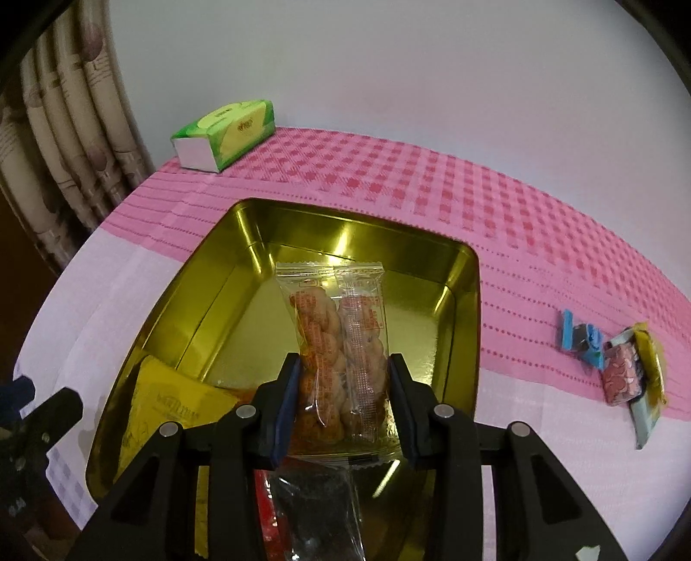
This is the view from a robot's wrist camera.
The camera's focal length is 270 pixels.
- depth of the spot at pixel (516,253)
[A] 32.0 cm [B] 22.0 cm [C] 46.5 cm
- B
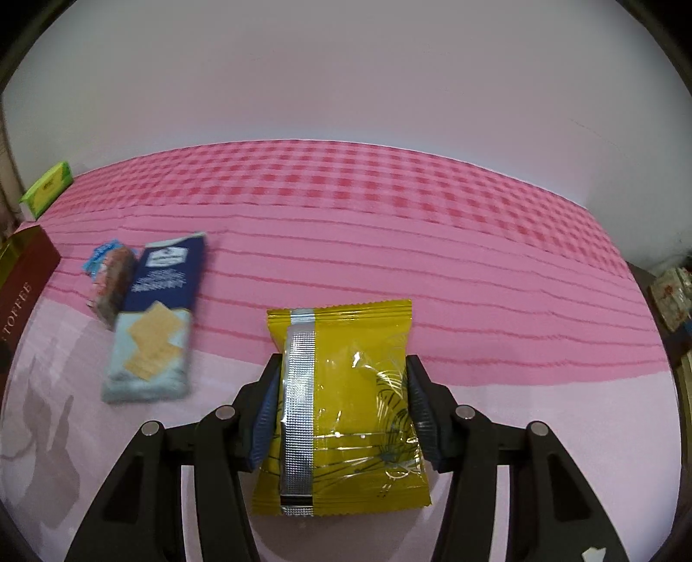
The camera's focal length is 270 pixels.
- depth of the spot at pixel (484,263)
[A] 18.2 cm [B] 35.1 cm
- A
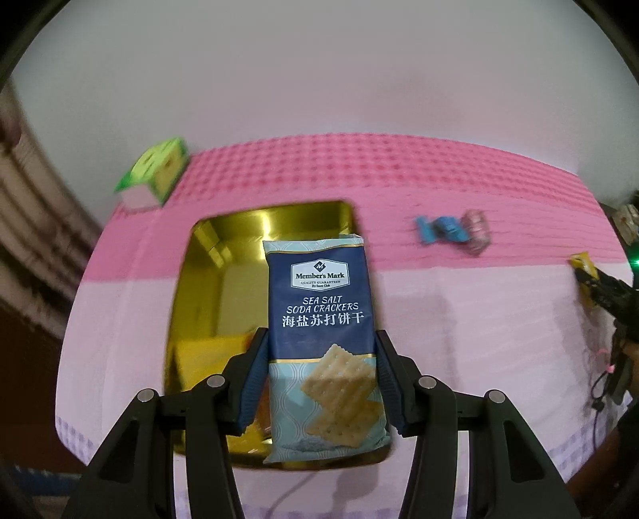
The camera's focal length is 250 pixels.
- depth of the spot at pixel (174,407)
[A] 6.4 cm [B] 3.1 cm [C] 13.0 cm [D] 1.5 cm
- A
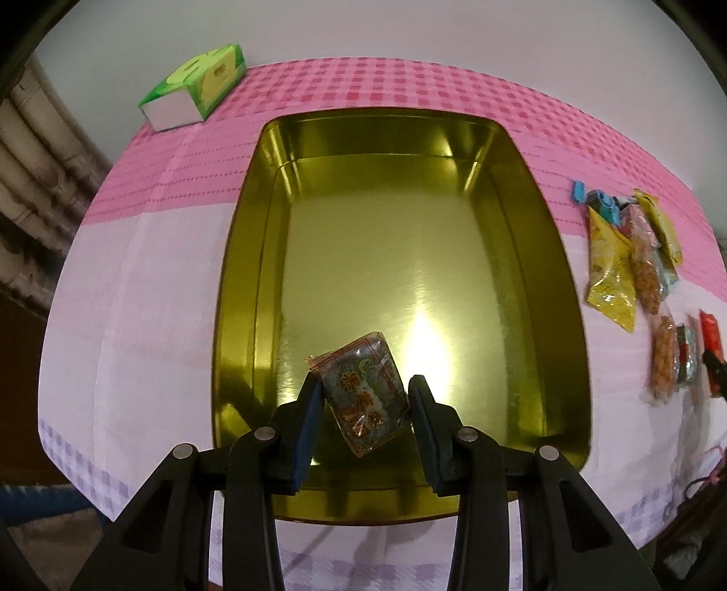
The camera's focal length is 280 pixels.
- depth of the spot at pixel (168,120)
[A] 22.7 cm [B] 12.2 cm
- A
